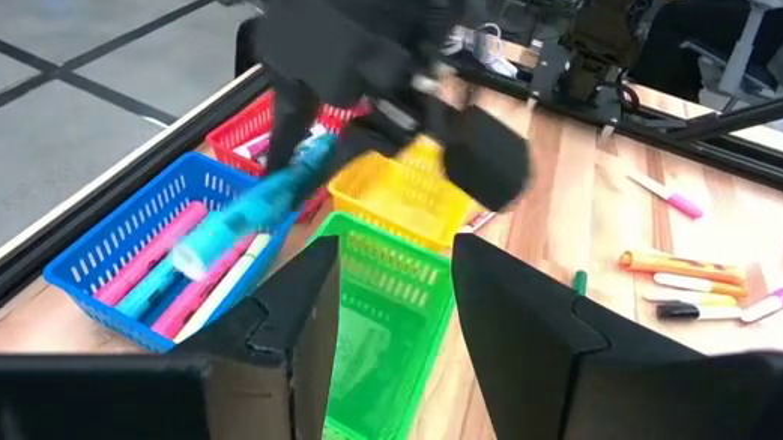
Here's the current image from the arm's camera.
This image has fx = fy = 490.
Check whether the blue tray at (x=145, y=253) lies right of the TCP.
no
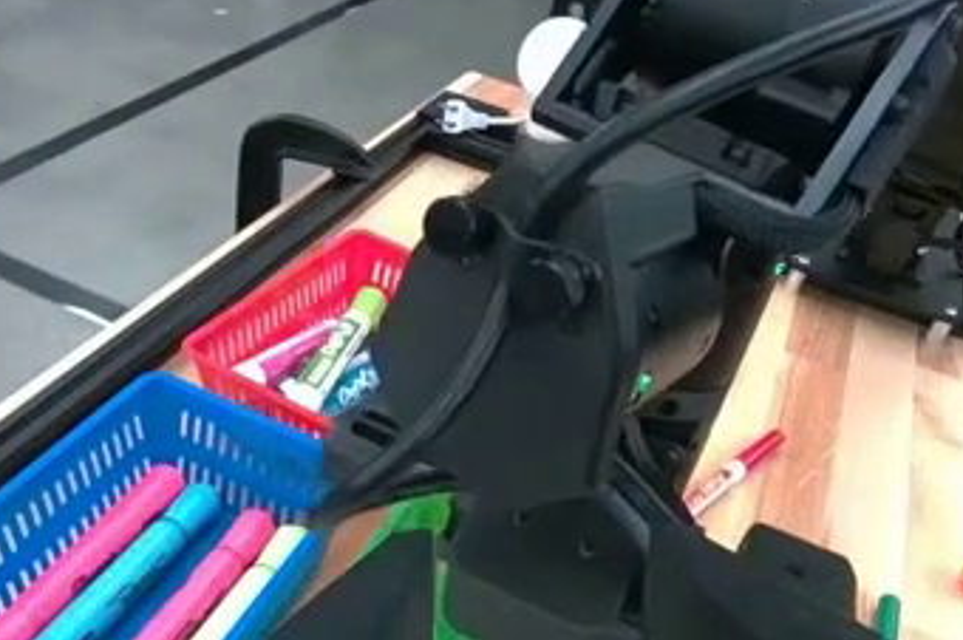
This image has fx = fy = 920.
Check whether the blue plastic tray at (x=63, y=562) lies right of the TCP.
no
